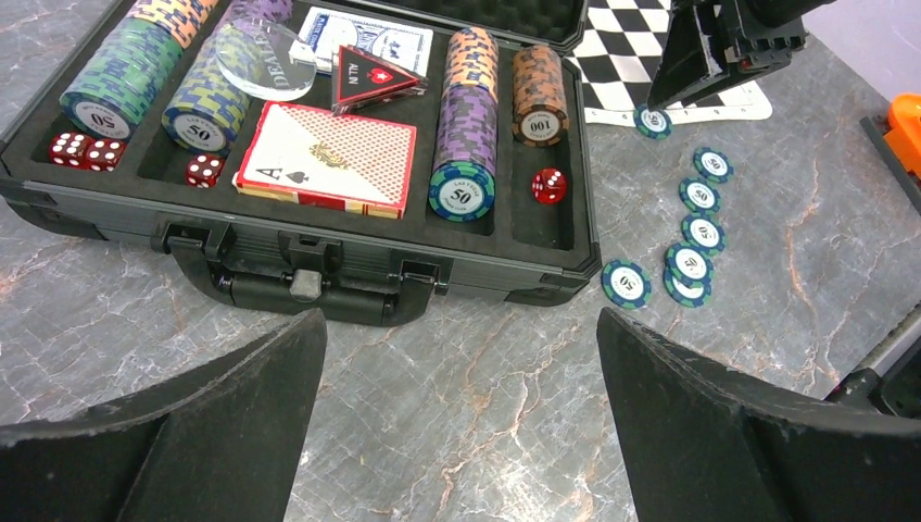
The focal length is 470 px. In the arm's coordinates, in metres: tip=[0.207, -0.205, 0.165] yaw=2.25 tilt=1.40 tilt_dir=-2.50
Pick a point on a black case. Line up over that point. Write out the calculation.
Black case: pixel (286, 258)
Where the gripper would land: (413, 418)
Error right in the image ~ -0.080 m
Error up in the image ~ 0.076 m
Image right, in the arm's axes = (cos(yaw), sin(yaw)) = (cos(2.25), sin(2.25)) = (-0.628, 0.778)
Image up, in the arm's axes = (-sin(yaw), cos(yaw)) = (-0.778, -0.628)
Move = error right * image right + error up * image up = -0.080 * (-0.628, 0.778) + 0.076 * (-0.778, -0.628) = (-0.009, -0.110) m
Goal = tip + move = (0.207, -0.205) + (-0.009, -0.110) = (0.198, -0.315) m
Length of the move = sqrt((-0.009)**2 + (-0.110)**2) = 0.110 m
Lined up before moving (within 0.02 m)? 0.110 >= 0.02, so no
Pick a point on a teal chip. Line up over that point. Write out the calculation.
Teal chip: pixel (625, 280)
Where the gripper would land: (413, 418)
Error right in the image ~ 0.154 m
Error up in the image ~ 0.105 m
Image right, in the arm's axes = (cos(yaw), sin(yaw)) = (cos(2.25), sin(2.25)) = (-0.628, 0.778)
Image up, in the arm's axes = (-sin(yaw), cos(yaw)) = (-0.778, -0.628)
Move = error right * image right + error up * image up = 0.154 * (-0.628, 0.778) + 0.105 * (-0.778, -0.628) = (-0.178, 0.054) m
Goal = tip + move = (0.207, -0.205) + (-0.178, 0.054) = (0.029, -0.151) m
Length of the move = sqrt((-0.178)**2 + 0.054**2) = 0.186 m
Lined up before moving (within 0.02 m)? 0.186 >= 0.02, so no
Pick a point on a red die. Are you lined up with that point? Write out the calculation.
Red die: pixel (547, 185)
Where the gripper would land: (413, 418)
Error right in the image ~ 0.077 m
Error up in the image ~ 0.141 m
Image right, in the arm's axes = (cos(yaw), sin(yaw)) = (cos(2.25), sin(2.25)) = (-0.628, 0.778)
Image up, in the arm's axes = (-sin(yaw), cos(yaw)) = (-0.778, -0.628)
Move = error right * image right + error up * image up = 0.077 * (-0.628, 0.778) + 0.141 * (-0.778, -0.628) = (-0.158, -0.029) m
Goal = tip + move = (0.207, -0.205) + (-0.158, -0.029) = (0.049, -0.234) m
Length of the move = sqrt((-0.158)**2 + (-0.029)**2) = 0.161 m
Lined up (within 0.02 m)? 0.161 >= 0.02, so no
